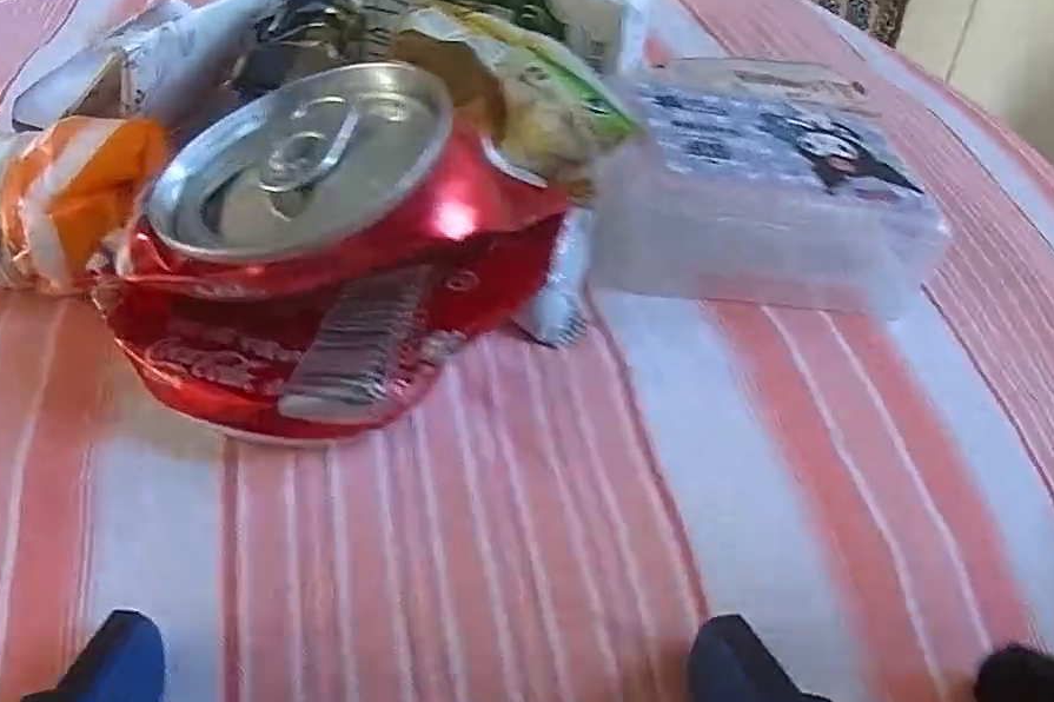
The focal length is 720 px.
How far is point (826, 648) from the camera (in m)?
0.11
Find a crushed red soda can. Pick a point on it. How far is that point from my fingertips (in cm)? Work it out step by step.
Where the fingertips would meet: pixel (419, 599), depth ≈ 13.1 cm
Crushed red soda can: pixel (319, 250), depth ≈ 9.9 cm
Forward = object depth - fingertip depth = 9.9 - 13.1 = -3.2 cm
Right of the fingertips ≈ -1.4 cm
Down from the fingertips ≈ -5.7 cm
Straight-line distance = sqrt(forward^2 + right^2 + down^2) = sqrt((-3.2)^2 + (-1.4)^2 + (-5.7)^2) = 6.7 cm
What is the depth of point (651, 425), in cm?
14.0
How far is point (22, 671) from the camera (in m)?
0.11
